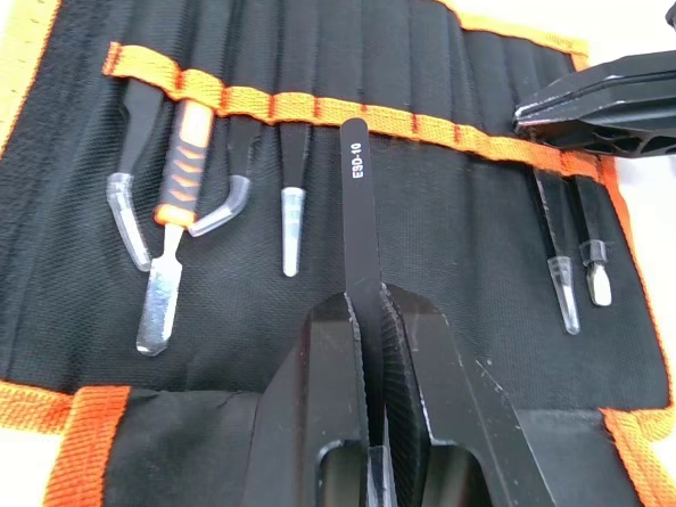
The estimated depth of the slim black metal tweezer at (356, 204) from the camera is 4.5 inches.
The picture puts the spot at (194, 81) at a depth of 5.2 inches.
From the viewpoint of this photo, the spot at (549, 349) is 5.5 inches away.
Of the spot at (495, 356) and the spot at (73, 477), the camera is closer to the spot at (73, 477).
